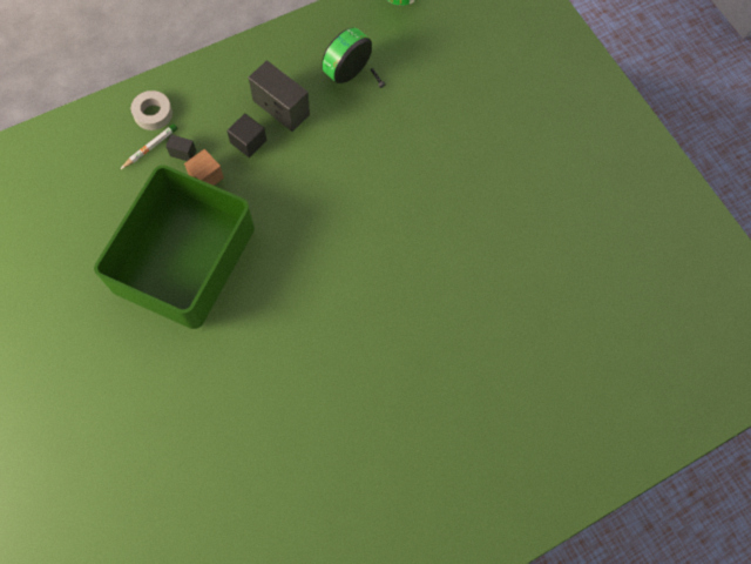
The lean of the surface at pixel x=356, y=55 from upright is 1°.
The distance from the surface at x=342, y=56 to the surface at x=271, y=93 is 12.2 cm.
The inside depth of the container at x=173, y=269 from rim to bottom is 7.2 cm.
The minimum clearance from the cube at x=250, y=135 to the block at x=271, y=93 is 3.8 cm.
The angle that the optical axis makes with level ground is 70°.
